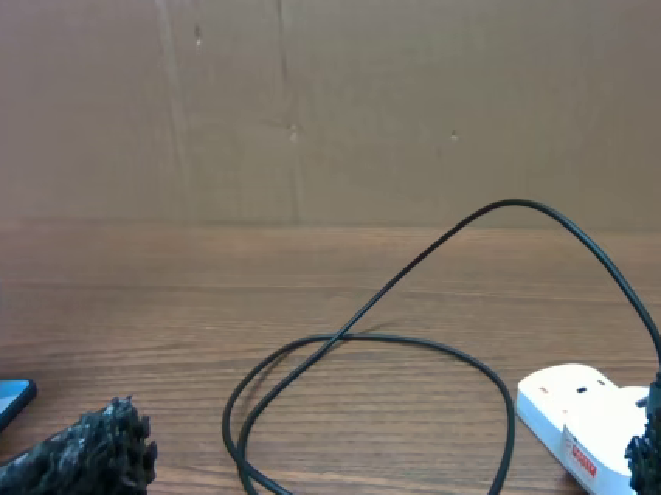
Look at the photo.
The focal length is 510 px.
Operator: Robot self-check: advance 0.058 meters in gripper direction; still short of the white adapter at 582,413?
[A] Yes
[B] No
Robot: A
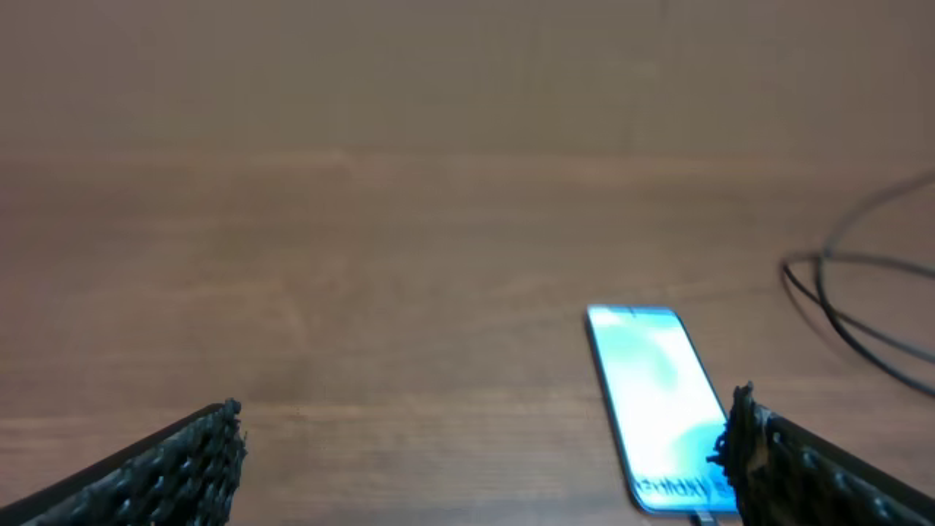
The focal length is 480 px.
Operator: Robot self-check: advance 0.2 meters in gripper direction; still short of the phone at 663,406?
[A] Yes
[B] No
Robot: B
